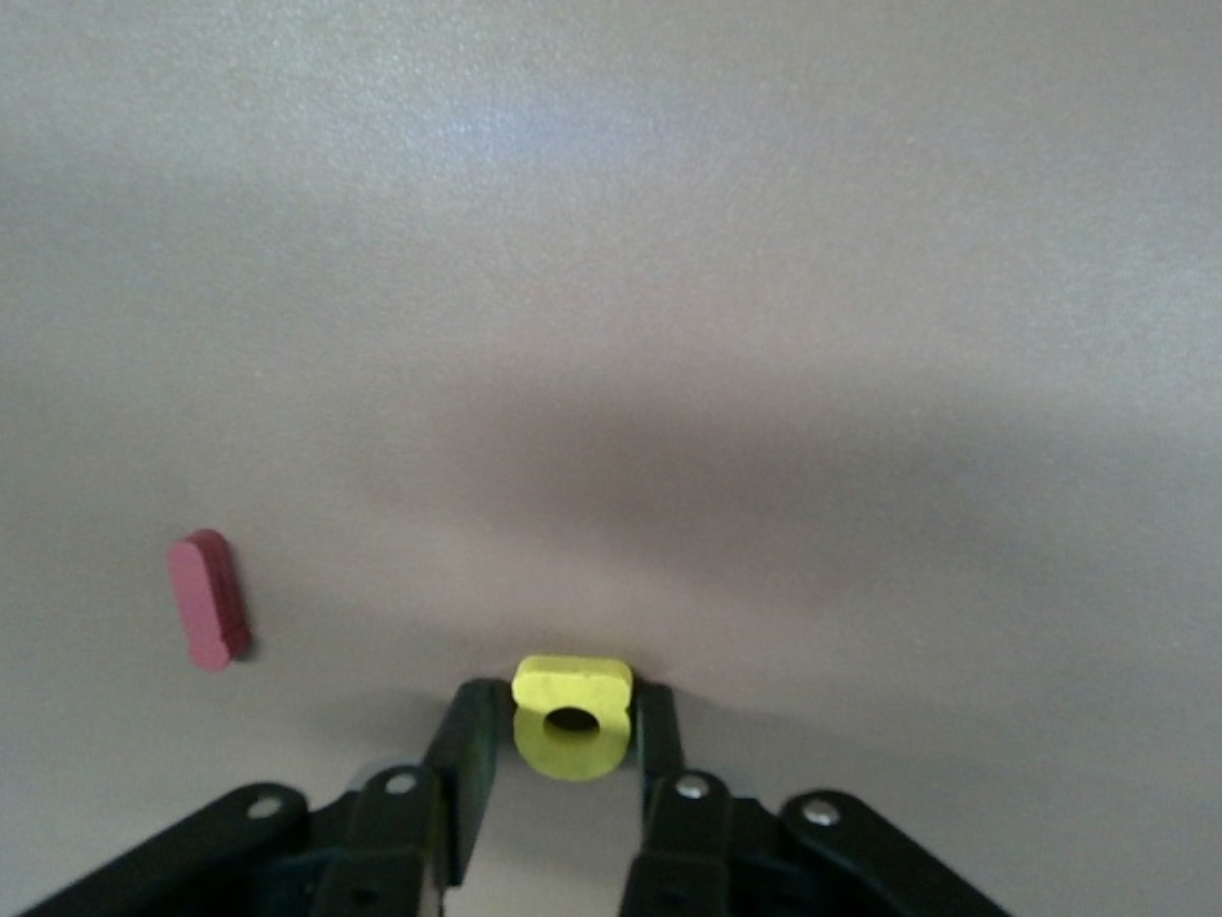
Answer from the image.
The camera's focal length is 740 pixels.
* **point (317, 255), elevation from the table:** 0.0 centimetres
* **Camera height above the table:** 14.0 centimetres
